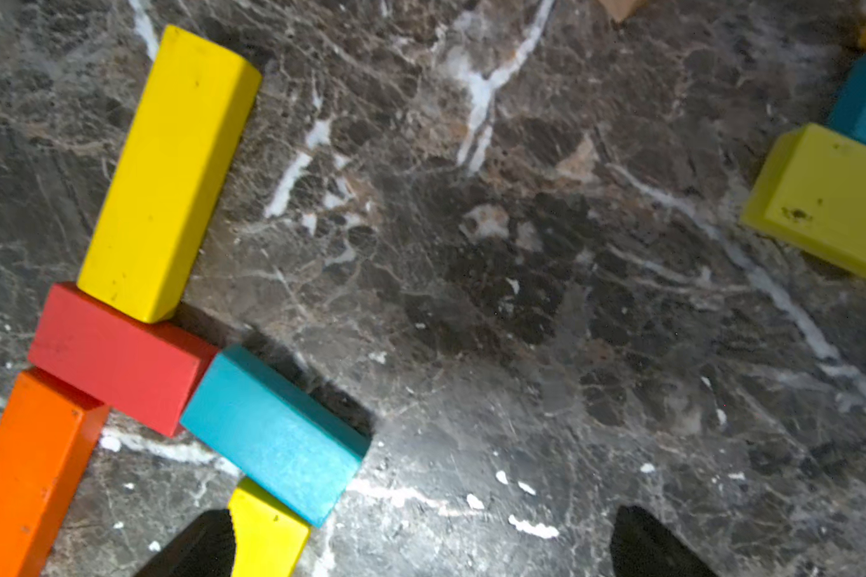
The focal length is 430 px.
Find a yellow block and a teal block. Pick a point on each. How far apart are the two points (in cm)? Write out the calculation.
Yellow block: at (200, 90), depth ≈ 14.1 cm
Teal block: at (251, 415), depth ≈ 14.5 cm
Offset in the image plane ≈ 10.2 cm
Depth offset = 14.5 - 14.1 = 0.4 cm
Distance = sqrt(offset in the image plane^2 + depth offset^2) = sqrt(10.2^2 + 0.4^2) = 10.2 cm
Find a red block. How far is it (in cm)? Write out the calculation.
Location: (136, 365)
Edges: (40, 318), (192, 391)
Span in the image = sqrt((192 - 40)^2 + (391 - 318)^2) = 169 px
Real span ≈ 6.1 cm
Distance = focal length * real span / span in the image = 430 * 6.1 / 169 = 15.5 cm
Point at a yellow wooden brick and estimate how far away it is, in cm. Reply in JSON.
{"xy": [272, 532], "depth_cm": 14.7}
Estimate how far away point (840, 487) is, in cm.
14.3
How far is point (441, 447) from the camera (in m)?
0.155
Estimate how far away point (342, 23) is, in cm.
15.1
